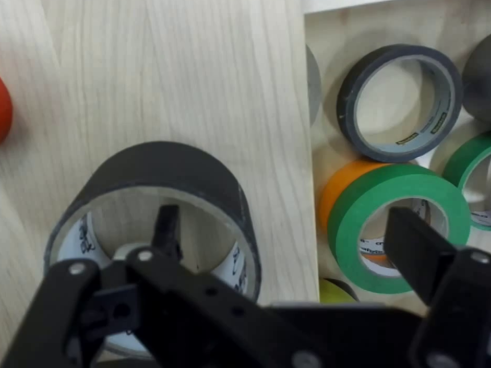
- How wide is the black tape located at [422, 140] where the fingers would close on it, in mm?
- 98 millimeters.
- How far does the green tape roll located at [396, 181] lie from the point of view of this shot, in mm?
- 307 millimeters.
